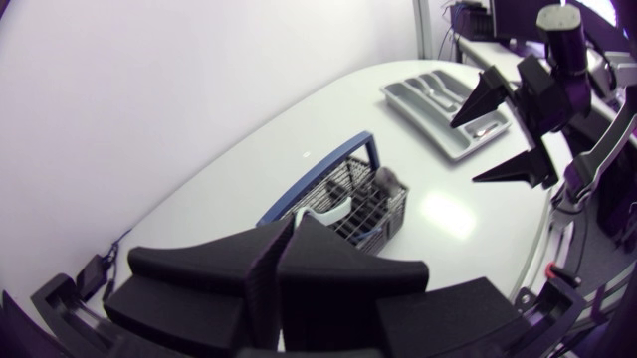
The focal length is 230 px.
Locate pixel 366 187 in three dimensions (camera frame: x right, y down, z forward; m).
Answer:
(0.094, 0.041, 0.360)

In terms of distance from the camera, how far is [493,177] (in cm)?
17.9

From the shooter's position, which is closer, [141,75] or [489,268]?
[489,268]

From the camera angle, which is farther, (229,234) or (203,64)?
(203,64)

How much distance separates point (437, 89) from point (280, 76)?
56.9 cm

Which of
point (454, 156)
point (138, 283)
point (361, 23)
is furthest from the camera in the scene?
point (361, 23)

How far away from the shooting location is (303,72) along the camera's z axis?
83.3 centimetres

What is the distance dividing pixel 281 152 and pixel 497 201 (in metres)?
0.602

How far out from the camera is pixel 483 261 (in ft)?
0.985

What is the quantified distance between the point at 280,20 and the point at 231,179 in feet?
1.856

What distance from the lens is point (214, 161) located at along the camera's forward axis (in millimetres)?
751

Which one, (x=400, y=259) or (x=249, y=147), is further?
(x=249, y=147)

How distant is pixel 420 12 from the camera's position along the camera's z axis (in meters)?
0.736

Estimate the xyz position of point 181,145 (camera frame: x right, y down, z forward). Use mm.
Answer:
(-428, -56, 670)

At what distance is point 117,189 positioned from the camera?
1.849 feet

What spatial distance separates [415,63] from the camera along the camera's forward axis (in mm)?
870

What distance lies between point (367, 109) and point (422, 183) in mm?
337

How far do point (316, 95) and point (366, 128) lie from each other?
1.001 feet

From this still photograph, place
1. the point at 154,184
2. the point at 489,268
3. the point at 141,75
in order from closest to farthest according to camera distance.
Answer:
the point at 489,268, the point at 141,75, the point at 154,184

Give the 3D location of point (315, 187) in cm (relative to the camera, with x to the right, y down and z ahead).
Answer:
(1.0, 4.4, 39.3)

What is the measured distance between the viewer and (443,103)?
59.7 cm

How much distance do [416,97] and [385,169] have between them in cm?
47.6

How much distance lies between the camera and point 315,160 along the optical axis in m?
0.613
